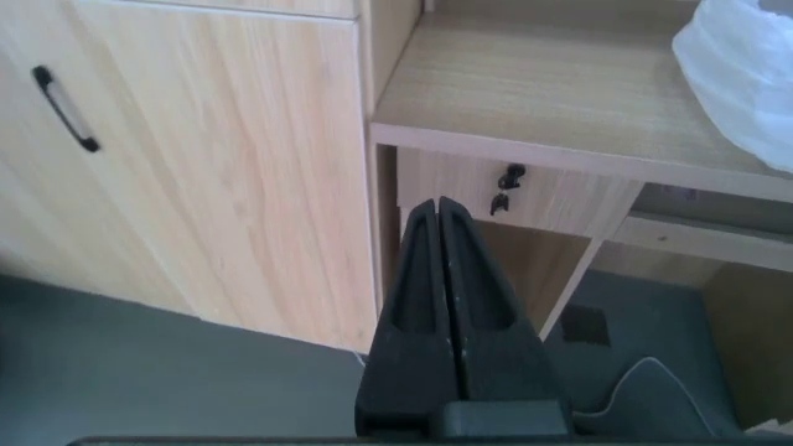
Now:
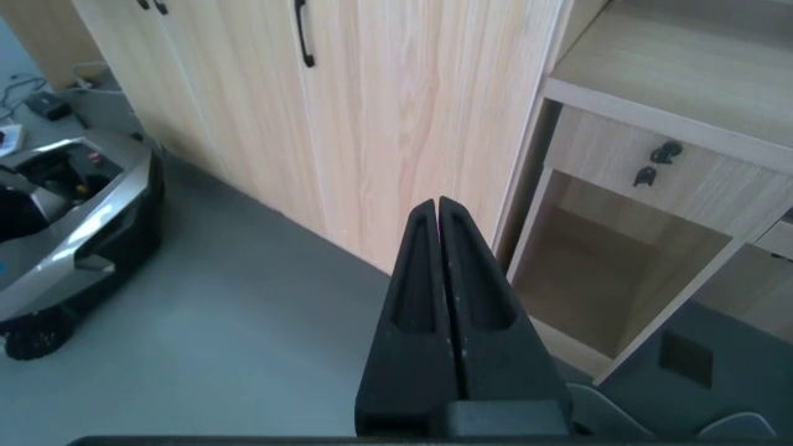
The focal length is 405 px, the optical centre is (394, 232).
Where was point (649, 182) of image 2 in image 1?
[505, 207]
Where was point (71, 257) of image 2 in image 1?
out of view
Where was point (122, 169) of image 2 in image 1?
out of view
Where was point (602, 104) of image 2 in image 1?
[435, 141]
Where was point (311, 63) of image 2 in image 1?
[94, 147]
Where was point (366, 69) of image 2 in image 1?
[164, 144]
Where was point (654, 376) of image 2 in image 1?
[564, 352]
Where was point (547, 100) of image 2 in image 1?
[379, 146]
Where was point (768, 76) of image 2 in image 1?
[581, 75]
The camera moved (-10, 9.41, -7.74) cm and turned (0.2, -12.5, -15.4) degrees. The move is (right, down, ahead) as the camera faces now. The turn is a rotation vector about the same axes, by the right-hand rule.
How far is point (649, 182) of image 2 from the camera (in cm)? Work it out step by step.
Match in image 1: (505, 207)
Lens distortion: small
Without the rotation = (505, 207) rotated by (-0.2, 12.5, 15.4) degrees = (610, 252)
Disparity in y = 252 - 182 = 70 px
Pixels from centre = 252 - 232 = 20 px
Depth = (focal length × move down - pixels from centre × move ahead) / disparity = (405 × 9.41 - 20 × (-7.74)) / 70 = (3811.05 - (-154.8)) / 70 = 3965.85 / 70 = 56.7 cm
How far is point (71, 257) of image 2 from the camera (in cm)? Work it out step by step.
Match in image 1: out of view, so can't triangulate
Estimated depth ≈ 89.8 cm
